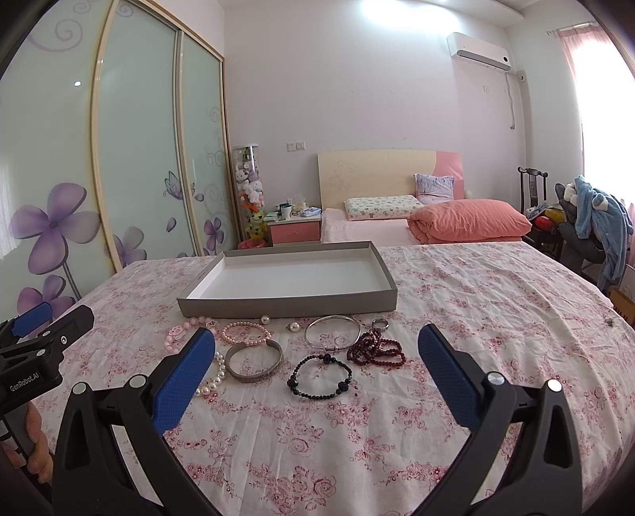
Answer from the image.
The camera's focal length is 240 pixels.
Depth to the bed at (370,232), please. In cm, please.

about 164.2 cm

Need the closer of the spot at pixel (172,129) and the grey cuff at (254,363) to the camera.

the grey cuff at (254,363)

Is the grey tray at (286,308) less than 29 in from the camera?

yes

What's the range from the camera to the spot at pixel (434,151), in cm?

about 207.2 cm

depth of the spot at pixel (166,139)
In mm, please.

about 1232 mm

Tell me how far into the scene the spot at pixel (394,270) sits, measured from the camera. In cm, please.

about 44.1 cm

